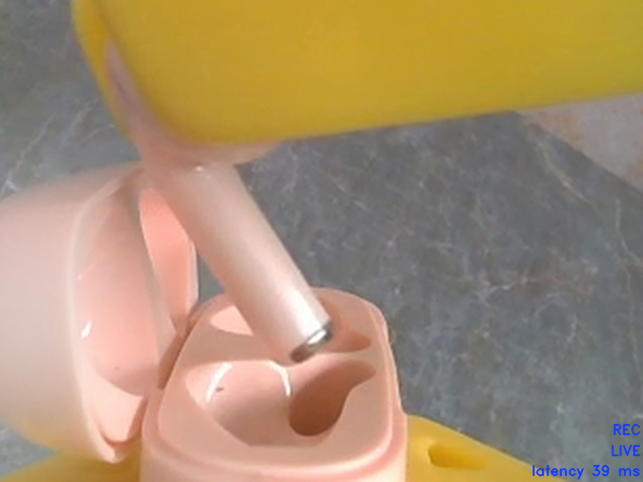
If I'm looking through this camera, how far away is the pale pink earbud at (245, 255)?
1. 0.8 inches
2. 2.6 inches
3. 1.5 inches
2
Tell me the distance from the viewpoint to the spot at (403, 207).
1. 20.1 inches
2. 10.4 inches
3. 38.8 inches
1
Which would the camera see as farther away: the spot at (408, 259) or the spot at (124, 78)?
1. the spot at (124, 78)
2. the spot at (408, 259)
2
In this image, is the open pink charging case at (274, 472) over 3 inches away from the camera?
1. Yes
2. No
2
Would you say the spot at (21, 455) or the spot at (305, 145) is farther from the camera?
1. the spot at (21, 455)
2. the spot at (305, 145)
2
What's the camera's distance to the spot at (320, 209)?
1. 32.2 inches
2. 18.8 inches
2
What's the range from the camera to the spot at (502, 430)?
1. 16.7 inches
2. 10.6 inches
1
